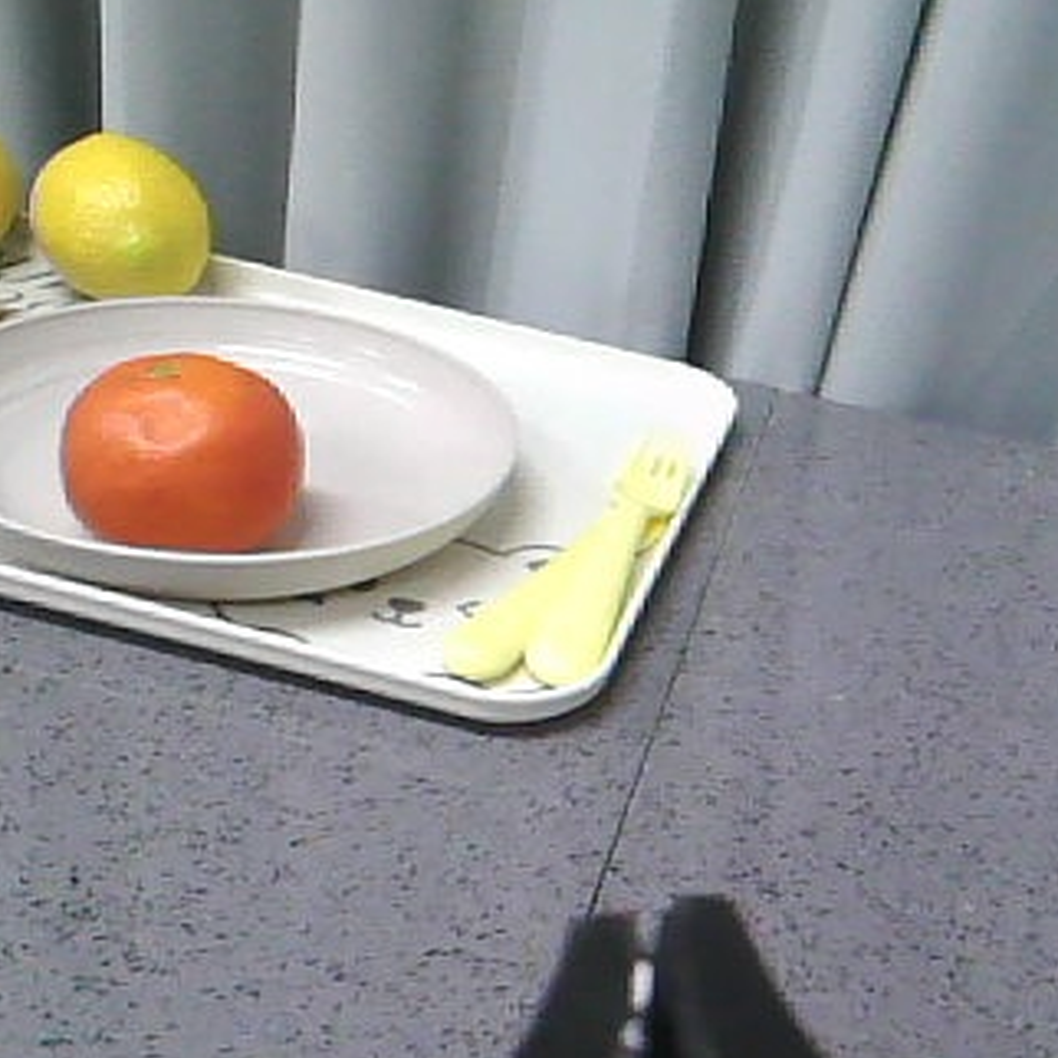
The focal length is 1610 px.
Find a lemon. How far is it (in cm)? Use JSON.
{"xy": [116, 211], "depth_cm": 62.7}
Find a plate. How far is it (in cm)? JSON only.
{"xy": [409, 435], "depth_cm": 61.0}
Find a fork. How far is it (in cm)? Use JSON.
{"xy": [570, 642], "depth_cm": 48.4}
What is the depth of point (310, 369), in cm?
63.5
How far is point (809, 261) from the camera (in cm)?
68.3
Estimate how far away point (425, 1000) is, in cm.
36.6
